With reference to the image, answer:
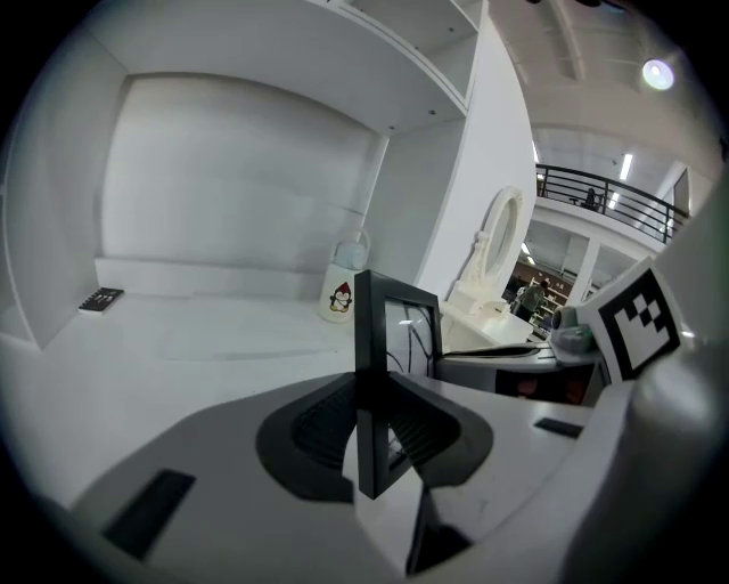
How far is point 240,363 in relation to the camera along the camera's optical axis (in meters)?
0.219

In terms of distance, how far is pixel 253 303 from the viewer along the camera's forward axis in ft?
1.137

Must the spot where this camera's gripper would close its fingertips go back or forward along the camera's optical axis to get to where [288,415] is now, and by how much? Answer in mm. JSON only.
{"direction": "back", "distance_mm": 56}

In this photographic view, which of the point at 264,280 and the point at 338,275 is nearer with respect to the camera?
the point at 338,275

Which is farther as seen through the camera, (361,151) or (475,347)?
(475,347)

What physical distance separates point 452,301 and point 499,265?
2.057 ft

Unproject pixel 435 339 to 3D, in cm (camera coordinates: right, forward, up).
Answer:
(5.7, 13.4, -4.0)

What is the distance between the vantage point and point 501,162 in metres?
0.697

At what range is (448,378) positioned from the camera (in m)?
0.130

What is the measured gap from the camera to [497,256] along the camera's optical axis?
111.3 centimetres

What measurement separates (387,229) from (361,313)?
0.322 meters

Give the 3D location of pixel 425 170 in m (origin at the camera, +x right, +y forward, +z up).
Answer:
(0.116, 0.290, 0.241)

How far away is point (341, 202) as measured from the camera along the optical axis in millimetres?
422

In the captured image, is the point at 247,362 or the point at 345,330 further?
the point at 345,330

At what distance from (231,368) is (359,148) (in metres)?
0.548

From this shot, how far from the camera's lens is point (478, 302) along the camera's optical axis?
79.9 cm

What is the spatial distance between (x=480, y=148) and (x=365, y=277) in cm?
95.2

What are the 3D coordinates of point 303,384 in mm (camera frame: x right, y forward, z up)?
(-33, 80, -49)

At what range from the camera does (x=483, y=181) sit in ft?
2.211

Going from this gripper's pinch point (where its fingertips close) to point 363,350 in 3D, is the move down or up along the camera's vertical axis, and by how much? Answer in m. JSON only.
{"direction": "up", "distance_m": 0.018}

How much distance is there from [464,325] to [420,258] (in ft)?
1.910

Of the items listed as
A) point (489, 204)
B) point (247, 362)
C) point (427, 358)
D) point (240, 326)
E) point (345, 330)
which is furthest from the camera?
point (489, 204)

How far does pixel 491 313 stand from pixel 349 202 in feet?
3.767

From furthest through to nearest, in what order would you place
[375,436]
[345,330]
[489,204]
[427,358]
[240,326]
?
[489,204] → [345,330] → [240,326] → [427,358] → [375,436]

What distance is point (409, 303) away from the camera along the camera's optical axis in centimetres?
12.0

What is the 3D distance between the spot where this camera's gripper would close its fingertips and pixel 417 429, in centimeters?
4.6

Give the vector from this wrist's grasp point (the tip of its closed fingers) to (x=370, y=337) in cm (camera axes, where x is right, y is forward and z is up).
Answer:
(-0.6, -1.2, 2.7)
